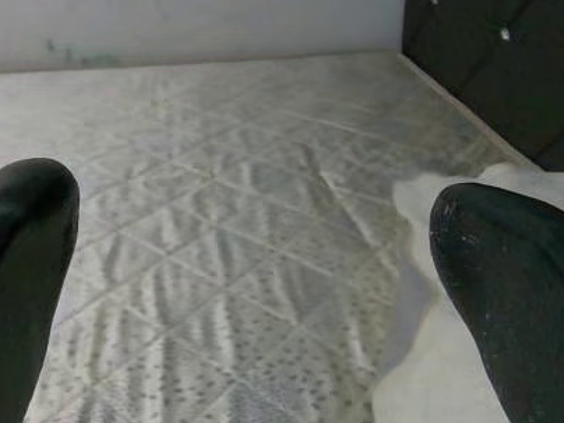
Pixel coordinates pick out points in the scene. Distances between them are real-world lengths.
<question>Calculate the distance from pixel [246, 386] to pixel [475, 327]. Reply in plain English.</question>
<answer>They're about 0.494 m apart.</answer>
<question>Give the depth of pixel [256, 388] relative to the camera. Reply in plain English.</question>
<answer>0.559 m or so.</answer>
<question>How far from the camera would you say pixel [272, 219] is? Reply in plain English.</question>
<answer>Pixel [272, 219] sits about 0.790 m away.</answer>
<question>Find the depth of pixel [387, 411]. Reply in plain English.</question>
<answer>0.427 m, roughly.</answer>
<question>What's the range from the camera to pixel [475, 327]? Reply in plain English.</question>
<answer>Pixel [475, 327] sits about 0.095 m away.</answer>
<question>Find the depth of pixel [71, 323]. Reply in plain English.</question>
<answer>Roughly 0.613 m from the viewpoint.</answer>
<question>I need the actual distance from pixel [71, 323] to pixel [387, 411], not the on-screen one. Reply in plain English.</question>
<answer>Roughly 0.358 m.</answer>
